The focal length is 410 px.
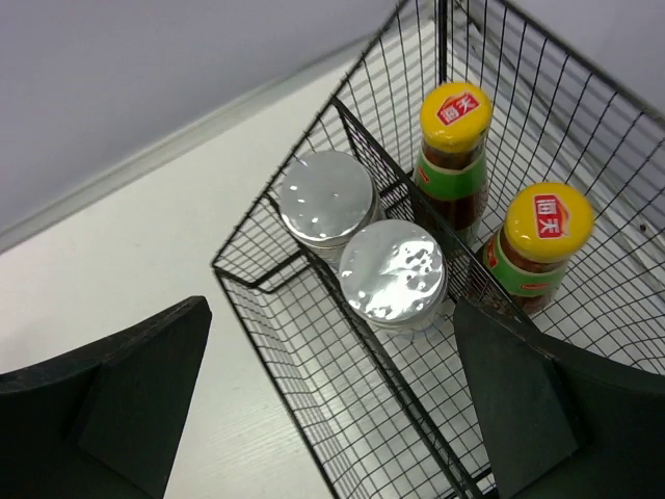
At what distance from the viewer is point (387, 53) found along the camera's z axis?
486mm

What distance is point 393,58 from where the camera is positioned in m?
0.482

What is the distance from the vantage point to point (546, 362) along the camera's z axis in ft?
0.277

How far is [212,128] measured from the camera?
1.732ft

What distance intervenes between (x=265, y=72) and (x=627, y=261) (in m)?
0.444

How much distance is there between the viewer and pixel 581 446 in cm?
7.2

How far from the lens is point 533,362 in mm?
89

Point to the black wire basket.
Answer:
(270, 343)

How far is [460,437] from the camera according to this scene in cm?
34.1

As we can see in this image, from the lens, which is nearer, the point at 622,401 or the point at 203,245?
the point at 622,401

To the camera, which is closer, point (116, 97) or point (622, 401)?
point (622, 401)

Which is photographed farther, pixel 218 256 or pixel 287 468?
pixel 287 468

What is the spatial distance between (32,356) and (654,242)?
670 millimetres

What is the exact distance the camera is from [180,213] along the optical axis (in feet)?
1.613

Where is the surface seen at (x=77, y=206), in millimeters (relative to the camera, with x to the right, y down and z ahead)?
(-339, -56, 547)

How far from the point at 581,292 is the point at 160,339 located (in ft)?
1.199

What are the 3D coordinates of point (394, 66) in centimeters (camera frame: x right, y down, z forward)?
(7.7, -21.3, 47.8)

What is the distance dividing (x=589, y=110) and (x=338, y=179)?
309mm
